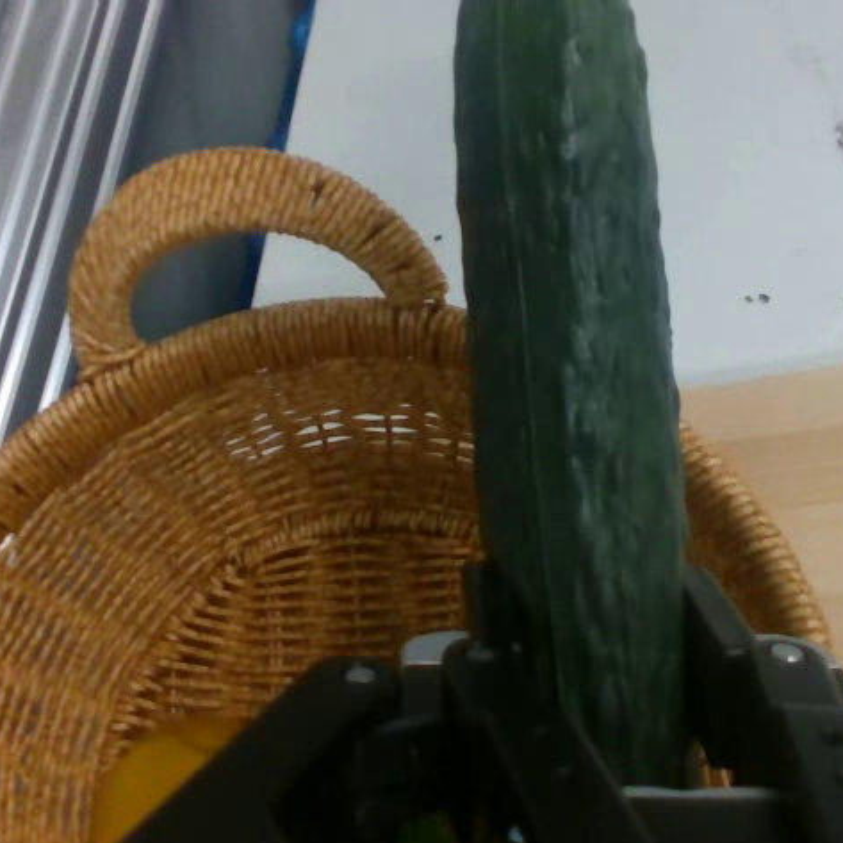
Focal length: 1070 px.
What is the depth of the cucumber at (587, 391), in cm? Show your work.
True span ≈ 3.0 cm
Endpoints: (473, 399), (675, 385)
Apparent span = √((675 - 473)² + (399 - 385)²) = 202 px
Depth = focal length · true span / apparent span = 1070 · 3.0 / 202 = 15.9 cm
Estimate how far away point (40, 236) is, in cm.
53.7
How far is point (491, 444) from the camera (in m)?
0.162
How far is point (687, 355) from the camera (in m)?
0.360
